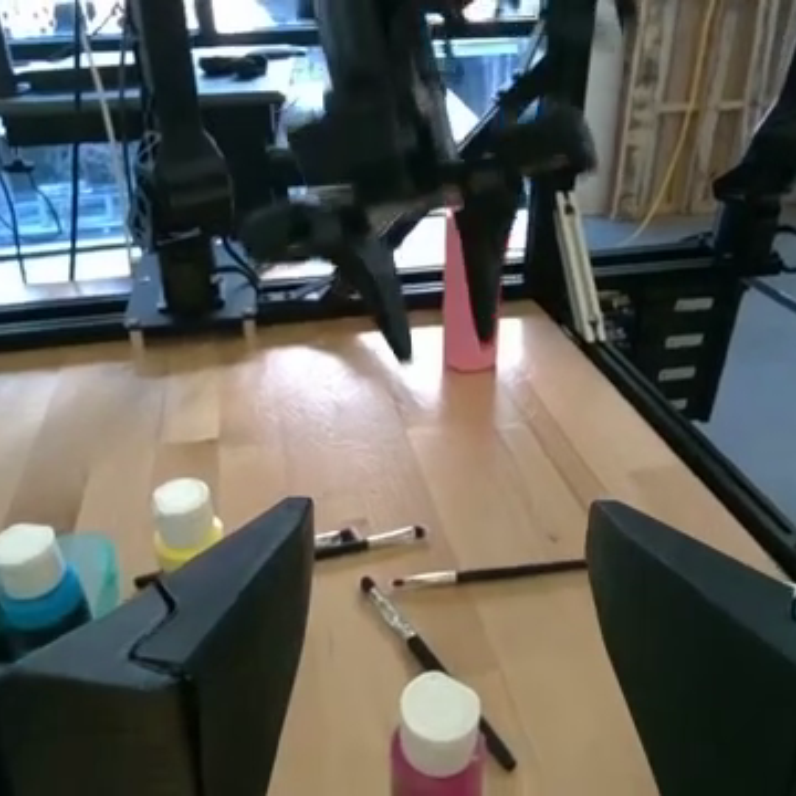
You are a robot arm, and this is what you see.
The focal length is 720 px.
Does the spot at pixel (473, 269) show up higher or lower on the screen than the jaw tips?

Higher.

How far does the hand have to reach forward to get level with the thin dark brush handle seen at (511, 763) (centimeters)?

About 15 centimeters.

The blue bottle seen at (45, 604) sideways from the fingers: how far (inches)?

6 inches to the left.

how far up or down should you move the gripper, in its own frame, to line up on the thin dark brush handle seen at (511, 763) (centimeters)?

21 centimeters down.

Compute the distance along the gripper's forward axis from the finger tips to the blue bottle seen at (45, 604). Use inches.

About 7 inches.

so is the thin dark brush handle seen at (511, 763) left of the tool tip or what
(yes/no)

No.

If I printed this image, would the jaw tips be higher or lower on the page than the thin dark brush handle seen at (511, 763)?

Higher.

